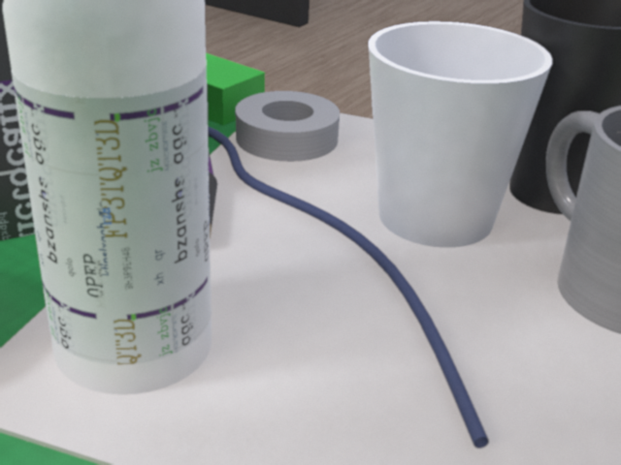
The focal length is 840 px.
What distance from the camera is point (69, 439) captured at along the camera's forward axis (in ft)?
0.984

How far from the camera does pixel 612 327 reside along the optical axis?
36.8 cm

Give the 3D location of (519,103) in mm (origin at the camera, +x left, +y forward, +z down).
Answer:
(-94, 378, -58)

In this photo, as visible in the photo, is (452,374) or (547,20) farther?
(547,20)

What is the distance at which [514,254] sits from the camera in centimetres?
42.0

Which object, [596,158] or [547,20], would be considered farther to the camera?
[547,20]

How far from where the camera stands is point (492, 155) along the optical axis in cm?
39.1

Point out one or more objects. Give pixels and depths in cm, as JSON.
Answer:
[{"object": "mug", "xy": [592, 216], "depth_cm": 35.9}, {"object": "cup", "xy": [449, 125], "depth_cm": 37.8}]

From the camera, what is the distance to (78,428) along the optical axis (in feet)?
0.999

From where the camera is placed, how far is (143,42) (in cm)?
25.3

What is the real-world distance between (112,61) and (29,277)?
0.169 meters

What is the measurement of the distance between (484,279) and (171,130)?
0.188 meters

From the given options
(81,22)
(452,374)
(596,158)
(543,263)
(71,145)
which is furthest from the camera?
(543,263)

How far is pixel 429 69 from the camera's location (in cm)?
44.3

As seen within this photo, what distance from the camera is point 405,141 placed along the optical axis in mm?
394

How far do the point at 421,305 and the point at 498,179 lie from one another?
0.080 metres

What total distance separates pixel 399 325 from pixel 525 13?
17.5 cm

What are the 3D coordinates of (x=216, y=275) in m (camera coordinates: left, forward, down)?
(0.044, 0.392, 0.020)
